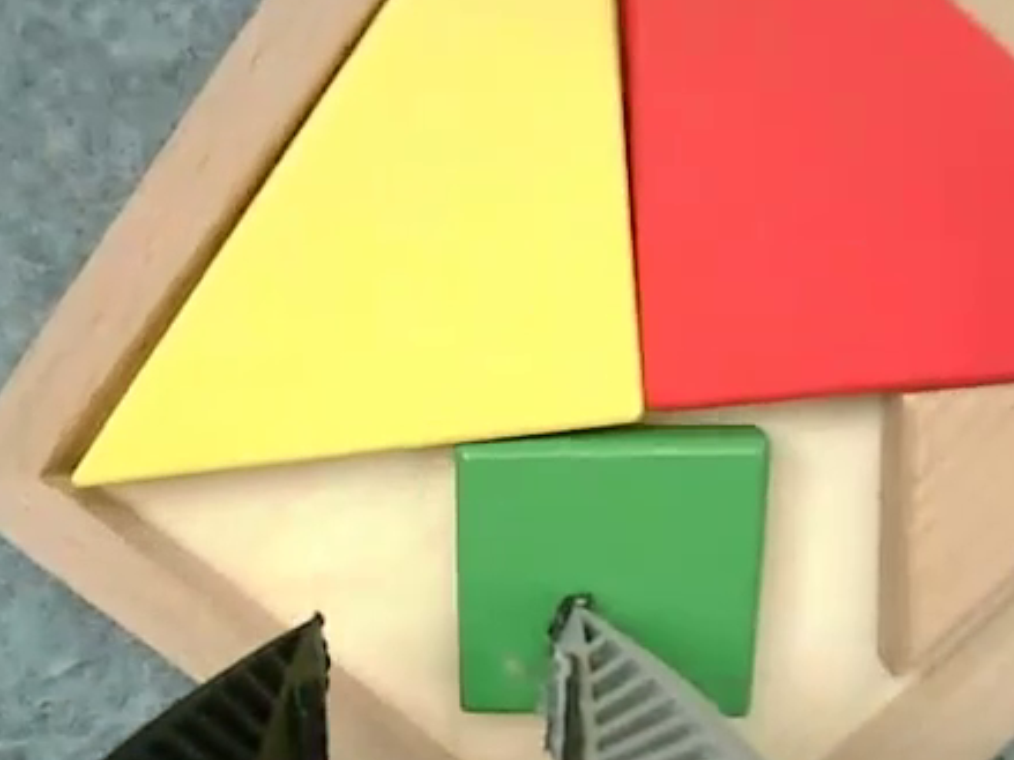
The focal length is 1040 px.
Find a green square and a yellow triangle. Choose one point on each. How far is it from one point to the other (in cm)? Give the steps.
Green square: pixel (613, 557), depth ≈ 12.5 cm
Yellow triangle: pixel (433, 248), depth ≈ 11.5 cm
Difference across the image ≈ 4.1 cm
Depth difference = 12.5 − 11.5 = 1.0 cm
Distance = √(difference across the image² + depth difference²) = √(4.1² + 1.0²) = 4.2 cm
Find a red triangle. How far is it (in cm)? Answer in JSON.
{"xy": [851, 174], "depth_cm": 10.9}
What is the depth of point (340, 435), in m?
0.123
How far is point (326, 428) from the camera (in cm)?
12.3
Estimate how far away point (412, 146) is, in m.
0.112
